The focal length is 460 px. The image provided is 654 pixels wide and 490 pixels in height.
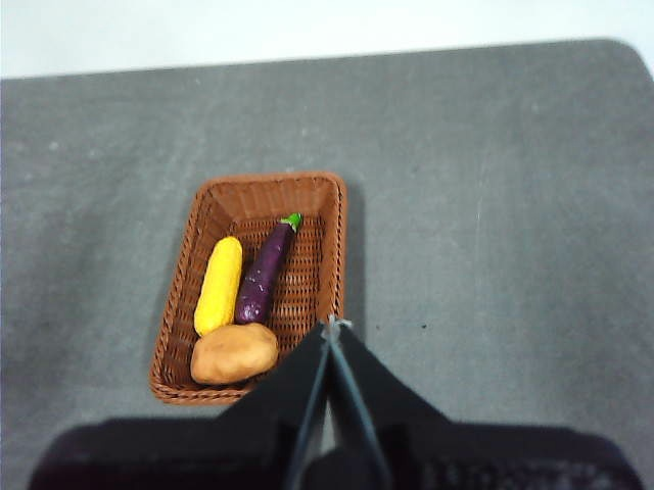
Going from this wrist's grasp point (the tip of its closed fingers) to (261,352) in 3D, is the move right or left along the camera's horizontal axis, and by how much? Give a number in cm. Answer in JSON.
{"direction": "left", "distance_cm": 7.4}

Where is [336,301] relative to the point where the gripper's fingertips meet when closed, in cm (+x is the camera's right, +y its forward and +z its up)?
(0.2, 35.9, -3.7)

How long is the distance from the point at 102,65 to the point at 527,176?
77.6 centimetres

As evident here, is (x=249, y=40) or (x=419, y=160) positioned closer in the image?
(x=419, y=160)

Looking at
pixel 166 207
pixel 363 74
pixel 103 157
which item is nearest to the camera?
pixel 166 207

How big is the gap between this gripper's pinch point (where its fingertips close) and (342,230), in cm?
41.2

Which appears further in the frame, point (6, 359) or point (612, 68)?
point (612, 68)

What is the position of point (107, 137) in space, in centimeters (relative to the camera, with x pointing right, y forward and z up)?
(-37.6, 76.6, 17.6)

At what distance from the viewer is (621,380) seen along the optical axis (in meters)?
0.48

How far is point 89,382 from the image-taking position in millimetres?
531

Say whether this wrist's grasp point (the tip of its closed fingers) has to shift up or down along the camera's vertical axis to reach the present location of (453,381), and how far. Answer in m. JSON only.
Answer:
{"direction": "down", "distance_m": 0.122}

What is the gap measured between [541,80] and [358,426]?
79.4 cm

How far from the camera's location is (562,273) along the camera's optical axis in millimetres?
554

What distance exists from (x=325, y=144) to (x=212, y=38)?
30.3 cm

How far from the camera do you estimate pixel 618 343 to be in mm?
501

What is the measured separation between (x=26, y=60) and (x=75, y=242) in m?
0.46

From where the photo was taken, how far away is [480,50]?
807mm

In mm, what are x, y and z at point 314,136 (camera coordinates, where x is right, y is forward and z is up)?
(-33, 722, 169)

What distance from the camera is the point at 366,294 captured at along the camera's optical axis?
0.56 meters

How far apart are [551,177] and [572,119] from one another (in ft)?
0.40

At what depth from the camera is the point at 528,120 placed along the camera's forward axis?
2.286 ft

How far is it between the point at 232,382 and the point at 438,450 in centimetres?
44.2

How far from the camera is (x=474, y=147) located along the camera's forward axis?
678 mm

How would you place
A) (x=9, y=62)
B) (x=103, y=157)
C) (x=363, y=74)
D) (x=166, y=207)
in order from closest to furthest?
(x=166, y=207) → (x=103, y=157) → (x=363, y=74) → (x=9, y=62)

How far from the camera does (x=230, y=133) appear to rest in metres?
0.74

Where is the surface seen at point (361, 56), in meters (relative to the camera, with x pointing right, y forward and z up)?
(0.047, 0.829, 0.336)

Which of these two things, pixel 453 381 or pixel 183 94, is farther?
pixel 183 94
